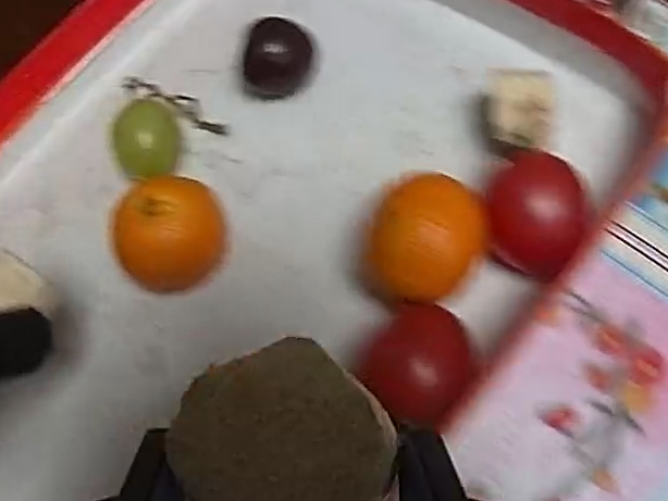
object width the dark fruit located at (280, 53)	2.3 centimeters.
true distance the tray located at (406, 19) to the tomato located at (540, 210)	10.6 centimeters.
